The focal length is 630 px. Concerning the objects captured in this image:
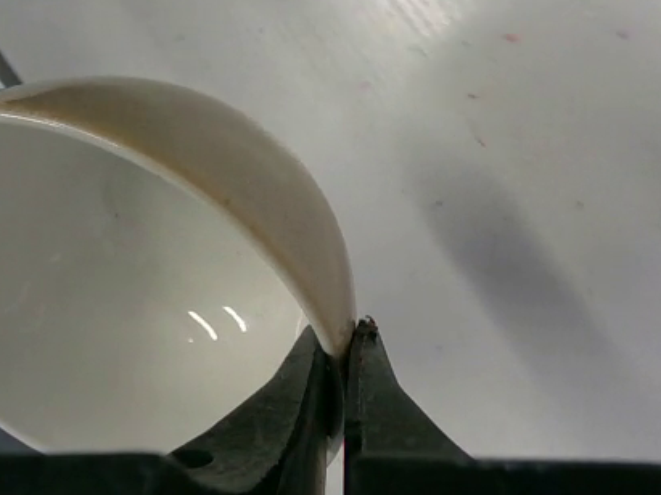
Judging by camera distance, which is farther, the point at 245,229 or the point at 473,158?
the point at 473,158

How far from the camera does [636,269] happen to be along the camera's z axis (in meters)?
0.25

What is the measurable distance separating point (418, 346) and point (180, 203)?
175 mm

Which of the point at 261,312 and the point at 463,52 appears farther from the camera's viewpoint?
the point at 463,52

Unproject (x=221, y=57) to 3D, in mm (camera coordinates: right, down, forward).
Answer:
(-53, -93, 316)

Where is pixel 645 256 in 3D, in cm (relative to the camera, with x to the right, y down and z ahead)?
(12.8, 0.4, 25.0)

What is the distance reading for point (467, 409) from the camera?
31.8cm

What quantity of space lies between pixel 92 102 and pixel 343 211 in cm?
19.9

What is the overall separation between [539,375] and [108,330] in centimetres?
19.6

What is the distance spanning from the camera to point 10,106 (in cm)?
11.7

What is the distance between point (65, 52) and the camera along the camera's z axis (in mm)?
366

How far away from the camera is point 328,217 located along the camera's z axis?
0.15m

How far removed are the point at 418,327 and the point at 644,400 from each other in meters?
0.11

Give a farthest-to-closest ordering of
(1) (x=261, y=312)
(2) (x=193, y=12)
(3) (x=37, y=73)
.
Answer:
(3) (x=37, y=73)
(2) (x=193, y=12)
(1) (x=261, y=312)

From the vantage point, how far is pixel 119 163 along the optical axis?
17.5cm

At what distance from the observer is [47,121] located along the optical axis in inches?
4.48

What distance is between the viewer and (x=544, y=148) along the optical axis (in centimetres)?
25.5

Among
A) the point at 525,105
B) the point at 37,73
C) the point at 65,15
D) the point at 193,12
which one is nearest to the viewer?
the point at 525,105

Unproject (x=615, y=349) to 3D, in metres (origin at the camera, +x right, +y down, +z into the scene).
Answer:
(0.125, 0.045, 0.269)

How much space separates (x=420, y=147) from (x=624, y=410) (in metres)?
0.15

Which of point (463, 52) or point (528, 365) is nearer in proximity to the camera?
point (463, 52)

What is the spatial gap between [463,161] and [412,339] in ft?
0.32

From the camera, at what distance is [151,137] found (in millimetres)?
116
